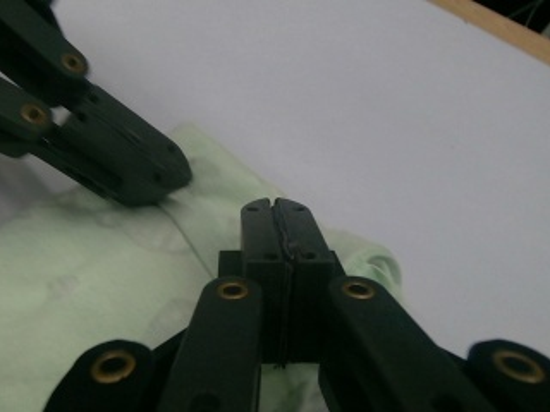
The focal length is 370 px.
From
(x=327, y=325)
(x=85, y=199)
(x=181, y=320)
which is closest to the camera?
(x=327, y=325)

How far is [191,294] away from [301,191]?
0.075 meters

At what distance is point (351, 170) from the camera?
171mm

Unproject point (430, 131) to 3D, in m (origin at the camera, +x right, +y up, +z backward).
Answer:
(0.079, 0.039, -0.200)

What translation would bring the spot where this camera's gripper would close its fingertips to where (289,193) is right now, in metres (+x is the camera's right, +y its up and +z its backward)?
(0.008, 0.012, -0.043)

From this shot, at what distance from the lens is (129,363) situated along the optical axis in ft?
0.174

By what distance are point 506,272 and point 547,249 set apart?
27mm

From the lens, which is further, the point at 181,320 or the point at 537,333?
the point at 537,333

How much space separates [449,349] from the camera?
5.01 inches

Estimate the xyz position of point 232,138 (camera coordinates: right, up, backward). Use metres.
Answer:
(-0.019, 0.030, -0.167)

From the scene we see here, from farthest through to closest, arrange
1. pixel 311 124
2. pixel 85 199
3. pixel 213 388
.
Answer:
pixel 311 124, pixel 85 199, pixel 213 388

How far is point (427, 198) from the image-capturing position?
0.171 m

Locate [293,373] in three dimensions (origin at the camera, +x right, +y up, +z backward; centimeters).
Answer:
(0.4, -3.8, -8.5)

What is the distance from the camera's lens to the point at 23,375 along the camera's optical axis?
7.9 cm

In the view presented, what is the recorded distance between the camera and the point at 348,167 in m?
0.172

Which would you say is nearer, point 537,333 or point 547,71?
point 537,333

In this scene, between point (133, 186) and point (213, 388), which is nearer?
point (213, 388)

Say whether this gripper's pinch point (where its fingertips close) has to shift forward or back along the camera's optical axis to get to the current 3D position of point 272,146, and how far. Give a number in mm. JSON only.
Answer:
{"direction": "forward", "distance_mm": 57}

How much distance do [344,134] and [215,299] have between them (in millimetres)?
138

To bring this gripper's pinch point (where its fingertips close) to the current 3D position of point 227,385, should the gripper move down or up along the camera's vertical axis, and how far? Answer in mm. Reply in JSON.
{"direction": "down", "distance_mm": 16}

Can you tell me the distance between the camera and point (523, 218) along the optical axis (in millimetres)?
175

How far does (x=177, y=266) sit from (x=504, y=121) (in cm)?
20.3

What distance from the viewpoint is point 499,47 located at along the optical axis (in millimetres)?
270

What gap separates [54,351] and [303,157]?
12.2 cm

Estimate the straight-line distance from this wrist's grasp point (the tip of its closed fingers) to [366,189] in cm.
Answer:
6.9

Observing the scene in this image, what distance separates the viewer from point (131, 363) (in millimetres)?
53

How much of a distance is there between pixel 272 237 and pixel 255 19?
0.195m
